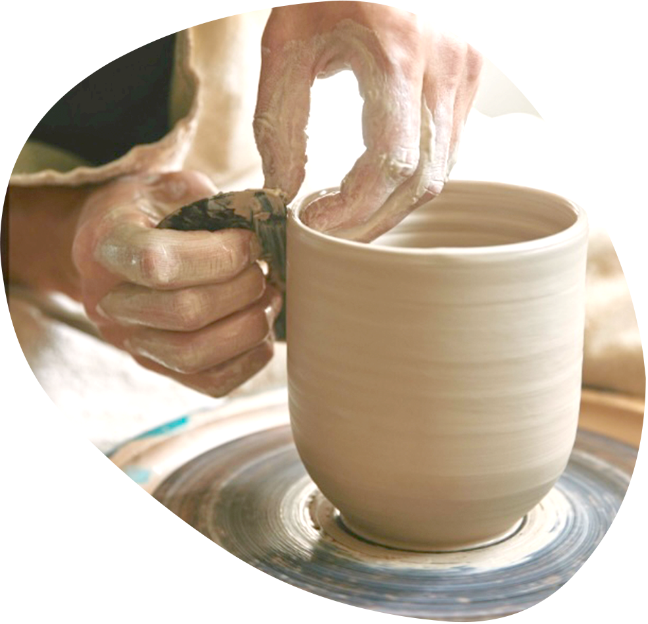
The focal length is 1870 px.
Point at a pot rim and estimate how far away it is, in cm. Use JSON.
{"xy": [456, 251], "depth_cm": 60.0}
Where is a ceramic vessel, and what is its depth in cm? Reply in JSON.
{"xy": [439, 363], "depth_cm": 60.7}
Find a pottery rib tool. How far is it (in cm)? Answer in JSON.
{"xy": [244, 217], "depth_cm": 68.8}
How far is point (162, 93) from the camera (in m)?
0.710
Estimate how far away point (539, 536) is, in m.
0.653
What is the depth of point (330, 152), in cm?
73.1
